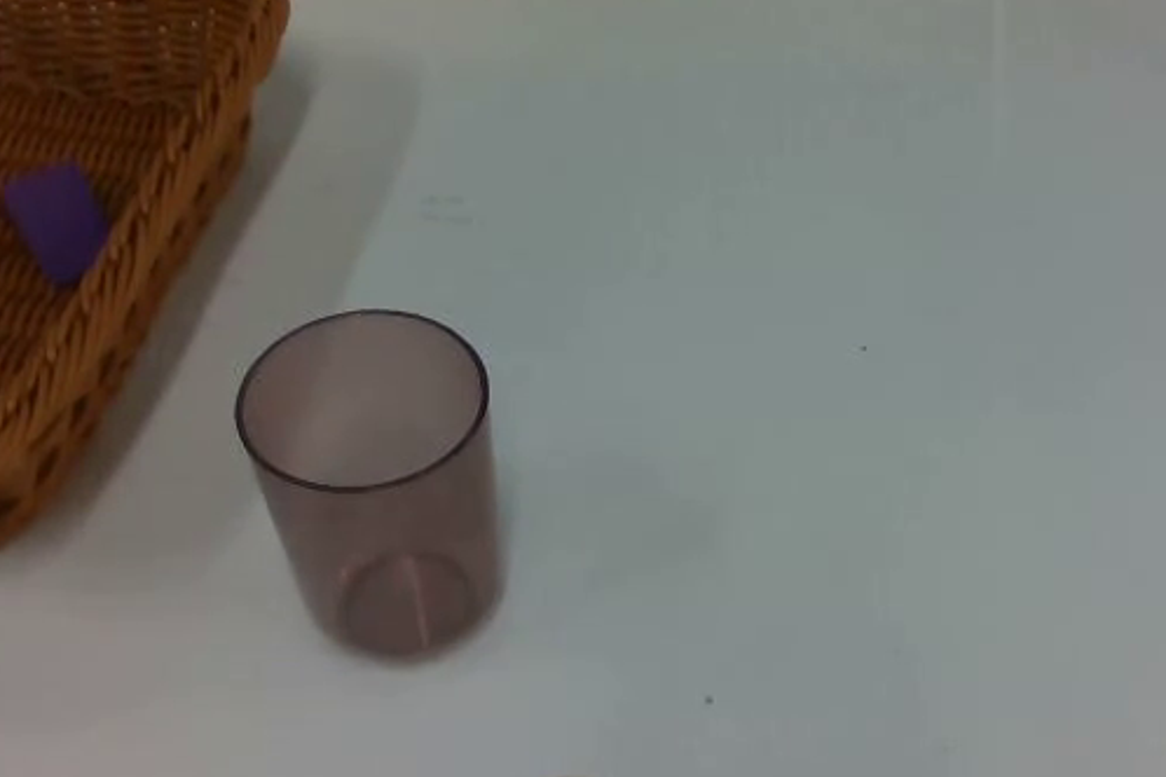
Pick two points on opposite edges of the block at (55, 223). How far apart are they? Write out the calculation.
Actual size ~ 3.2 cm
Edge pixels: (24, 243), (100, 196)
Size in the image = sqrt((100 - 24)**2 + (243 - 196)**2) = 89 px
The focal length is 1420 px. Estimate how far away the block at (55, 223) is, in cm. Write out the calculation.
Distance from the camera = focal length * actual size / size in the image = 1420 * 3.2 / 89 = 51.1 cm
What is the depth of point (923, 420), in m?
0.526
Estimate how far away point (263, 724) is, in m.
0.436
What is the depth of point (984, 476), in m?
0.508
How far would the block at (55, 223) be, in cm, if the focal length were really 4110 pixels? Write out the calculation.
Distance from the camera = focal length * actual size / size in the image = 4110 * 3.2 / 89 = 147.8 cm
